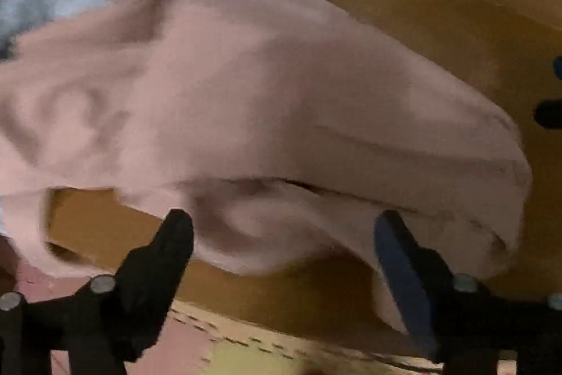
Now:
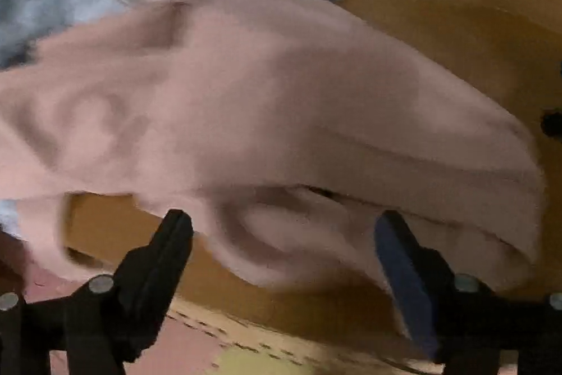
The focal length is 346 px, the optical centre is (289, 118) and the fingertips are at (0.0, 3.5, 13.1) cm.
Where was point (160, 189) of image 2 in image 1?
[141, 183]
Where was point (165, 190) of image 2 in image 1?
[146, 184]
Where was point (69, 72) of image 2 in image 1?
[50, 67]
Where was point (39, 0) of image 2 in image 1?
out of view
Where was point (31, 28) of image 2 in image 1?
[12, 24]
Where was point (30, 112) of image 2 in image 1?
[10, 108]
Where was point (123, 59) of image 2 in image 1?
[104, 53]
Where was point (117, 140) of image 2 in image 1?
[97, 134]
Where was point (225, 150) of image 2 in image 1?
[205, 143]
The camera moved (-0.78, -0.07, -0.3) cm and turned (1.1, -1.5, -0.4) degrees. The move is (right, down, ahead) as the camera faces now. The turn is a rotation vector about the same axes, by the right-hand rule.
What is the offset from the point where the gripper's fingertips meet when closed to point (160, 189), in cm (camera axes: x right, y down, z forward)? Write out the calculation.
Same point in image 1: (141, 183)
Lens distortion: too large to triangulate
Estimated depth: about 22.2 cm
Right of the camera: about -8.8 cm
Down from the camera: about 4.8 cm
From the fingertips = (right, down, depth) - fingertips = (-8.8, 4.8, 22.2) - (0.0, 3.5, 13.1) = (-8.8, 1.3, 9.1) cm
Between the fingers? no
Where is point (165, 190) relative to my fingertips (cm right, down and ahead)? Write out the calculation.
Same point in image 1: (146, 184)
Lens distortion: too large to triangulate
Estimated depth: about 22.1 cm
Right of the camera: about -8.4 cm
Down from the camera: about 4.8 cm
From the fingertips = (right, down, depth) - fingertips = (-8.4, 4.8, 22.1) - (0.0, 3.5, 13.1) = (-8.4, 1.3, 9.0) cm
Between the fingers? no
